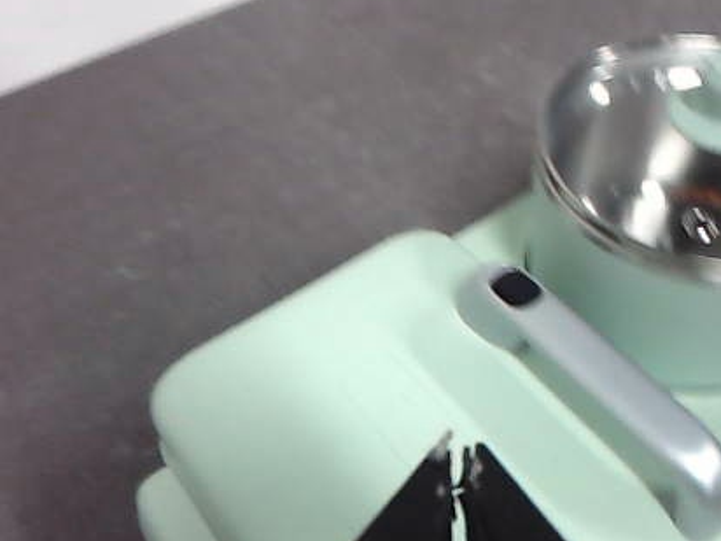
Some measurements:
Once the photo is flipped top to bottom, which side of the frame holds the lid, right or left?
right
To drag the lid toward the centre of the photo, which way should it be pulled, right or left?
left
